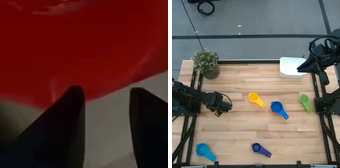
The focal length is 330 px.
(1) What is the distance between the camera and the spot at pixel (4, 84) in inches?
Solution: Its depth is about 4.6 inches.
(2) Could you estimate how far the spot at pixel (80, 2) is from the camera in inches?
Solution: 4.7 inches or so.
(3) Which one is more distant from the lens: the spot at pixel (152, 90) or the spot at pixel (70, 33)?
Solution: The spot at pixel (152, 90).
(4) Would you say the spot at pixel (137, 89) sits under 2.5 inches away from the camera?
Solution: no
